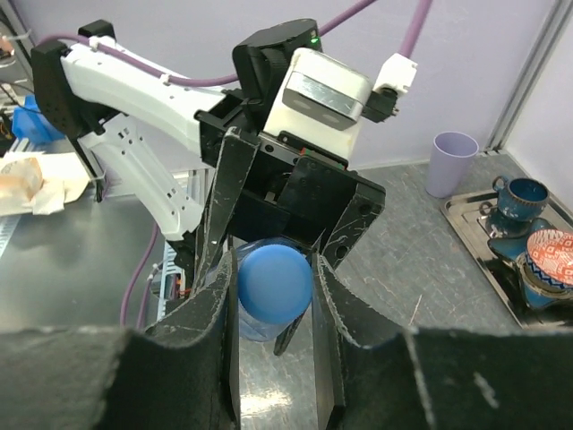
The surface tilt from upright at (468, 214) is 88°.
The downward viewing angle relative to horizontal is 48°.
